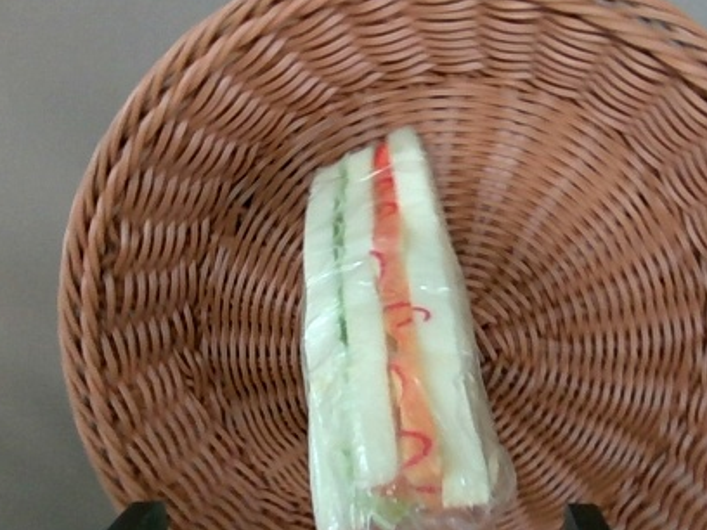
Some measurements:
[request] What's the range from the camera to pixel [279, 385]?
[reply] In this image, the depth of pixel [279, 385] is roughly 0.302 meters.
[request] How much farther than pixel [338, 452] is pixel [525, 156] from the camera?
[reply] Measured from the camera, pixel [525, 156] sits behind pixel [338, 452] by 0.078 meters.
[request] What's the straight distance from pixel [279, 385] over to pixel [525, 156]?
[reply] Taking depth into account, pixel [279, 385] and pixel [525, 156] are 0.145 meters apart.
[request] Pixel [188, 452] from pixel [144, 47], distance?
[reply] Between pixel [188, 452] and pixel [144, 47], the distance is 0.175 meters.
